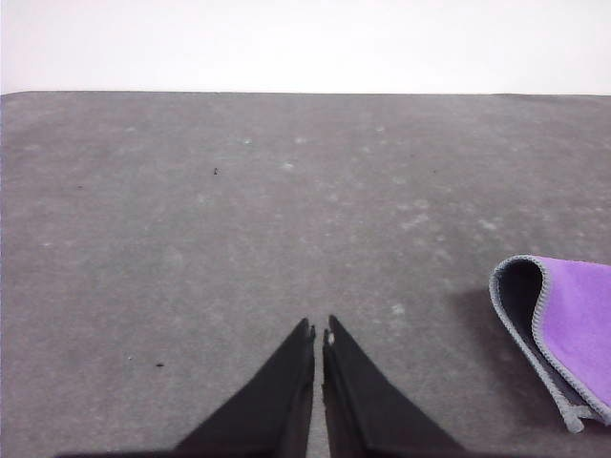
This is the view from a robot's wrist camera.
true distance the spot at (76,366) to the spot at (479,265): 28 cm
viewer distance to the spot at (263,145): 52 cm
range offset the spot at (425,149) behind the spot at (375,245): 17 cm
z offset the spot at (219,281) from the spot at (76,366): 7 cm
